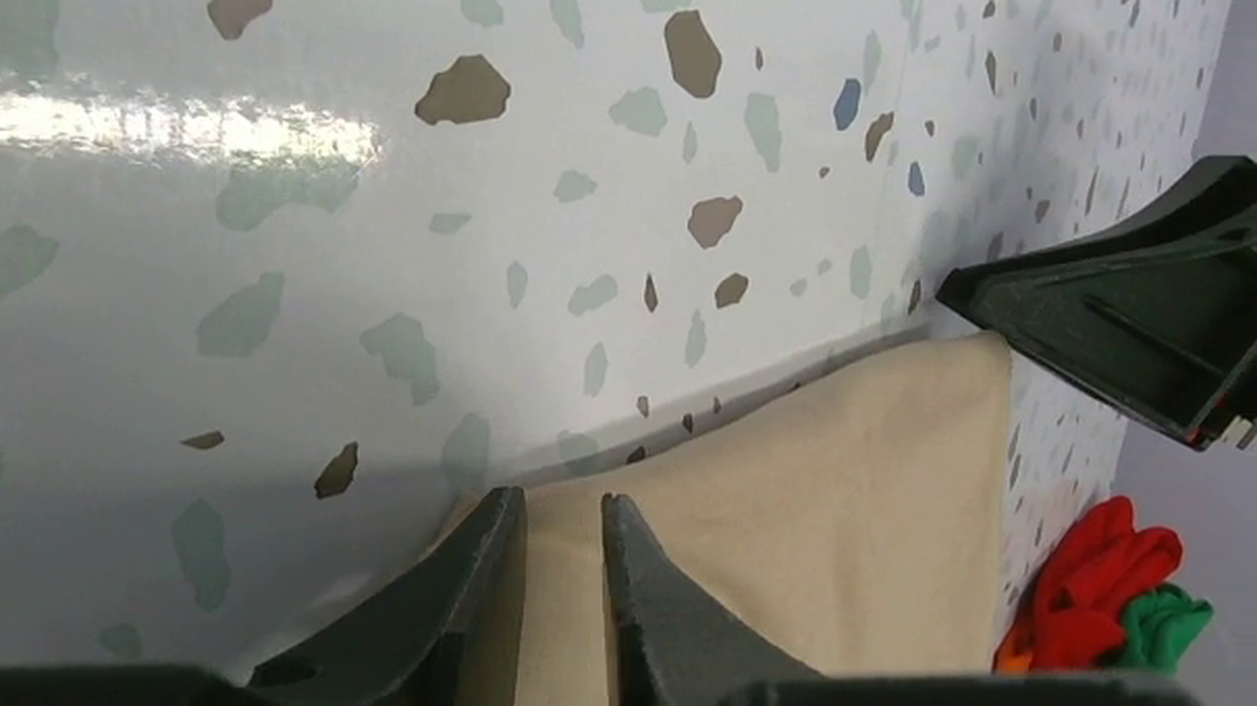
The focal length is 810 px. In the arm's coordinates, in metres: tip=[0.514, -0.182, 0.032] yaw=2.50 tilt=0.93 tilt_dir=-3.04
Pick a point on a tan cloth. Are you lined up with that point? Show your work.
Tan cloth: pixel (838, 513)
Spot straight below the gripper: (495, 474)
Gap right in the image ≈ 0.108 m
Gap up in the image ≈ -0.039 m
Image right, in the arm's axes = (cos(yaw), sin(yaw)) = (cos(2.50), sin(2.50)) = (-0.801, 0.598)
Image up, in the arm's axes = (-sin(yaw), cos(yaw)) = (-0.598, -0.801)
Move = gap right × image right + gap up × image up = 0.108 × (-0.801, 0.598) + (-0.039) × (-0.598, -0.801) = (-0.063, 0.096) m
Goal = tip + move = (0.514, -0.182) + (-0.063, 0.096) = (0.451, -0.086) m
Distance to move = √((-0.063)² + 0.096²) = 0.115 m
Lined up (within 0.02 m)? 0.115 ≥ 0.02, so no
